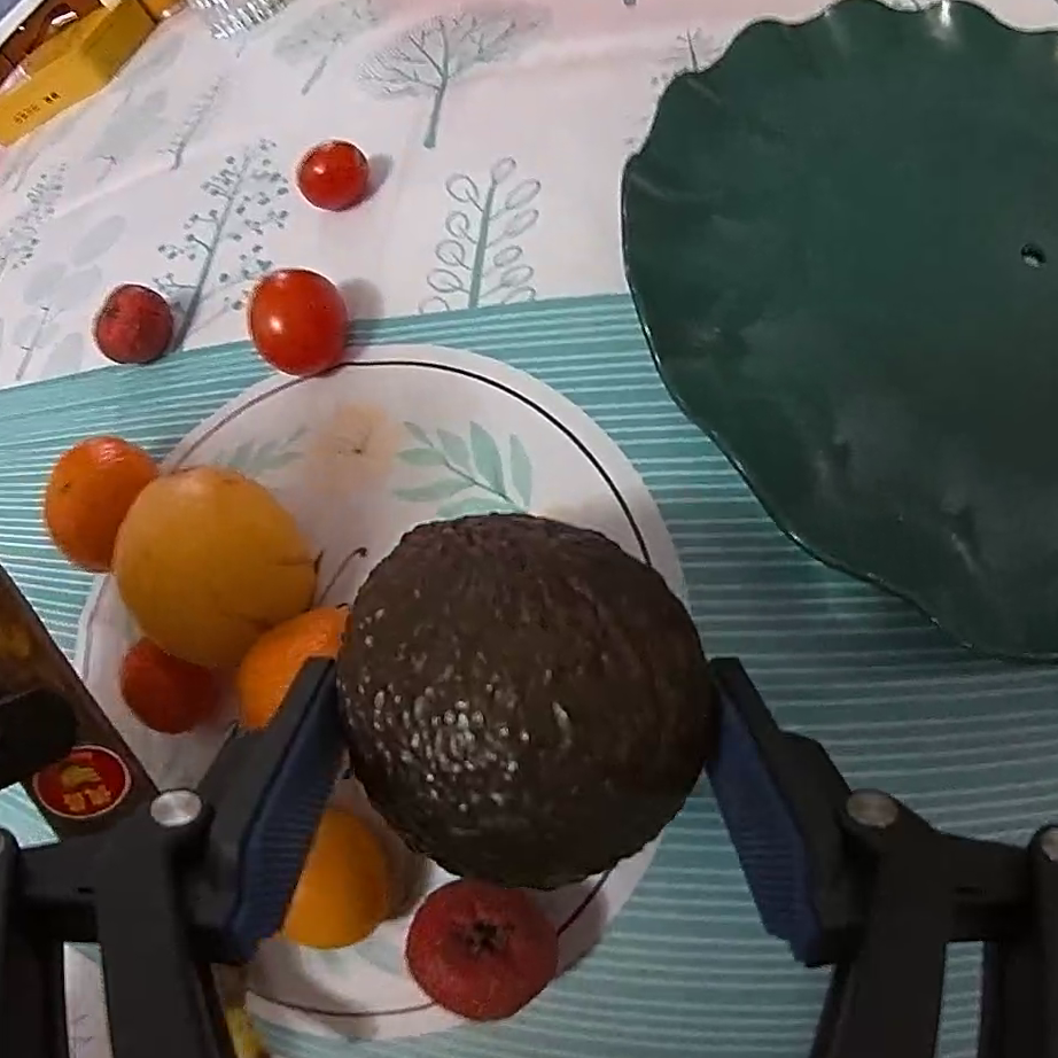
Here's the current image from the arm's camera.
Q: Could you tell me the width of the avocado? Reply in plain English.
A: That'd be about 5.3 cm.
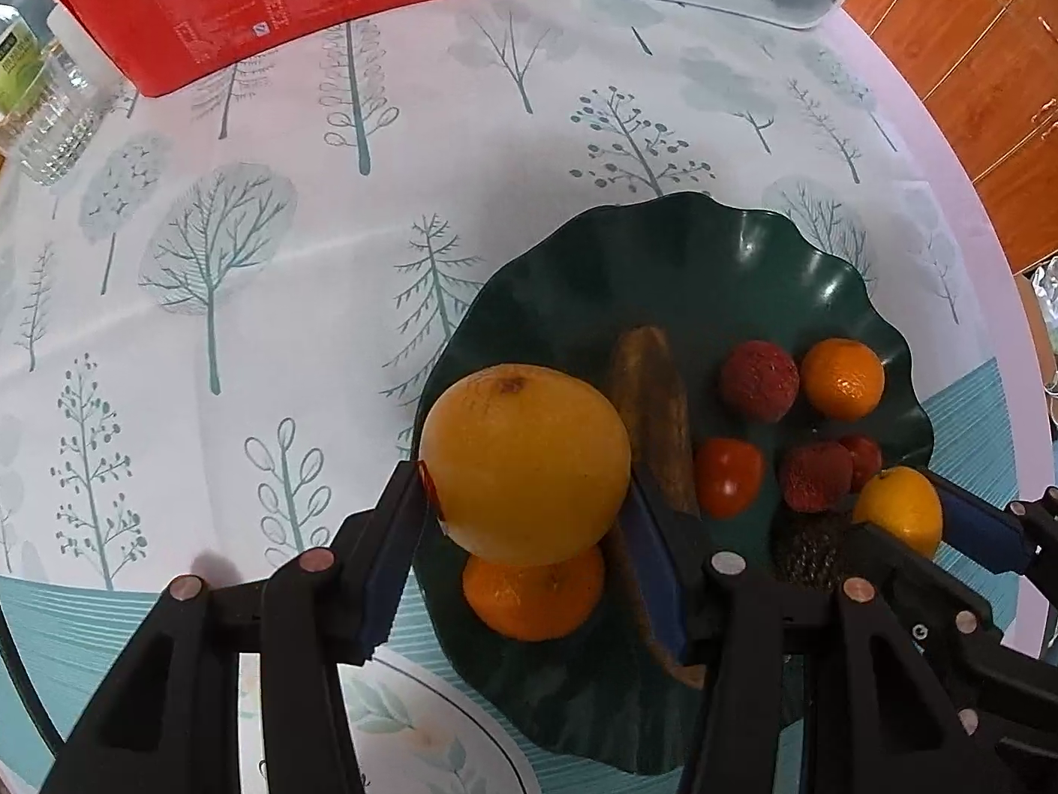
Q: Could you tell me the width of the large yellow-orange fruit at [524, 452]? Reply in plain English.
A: That'd be about 4.7 cm.
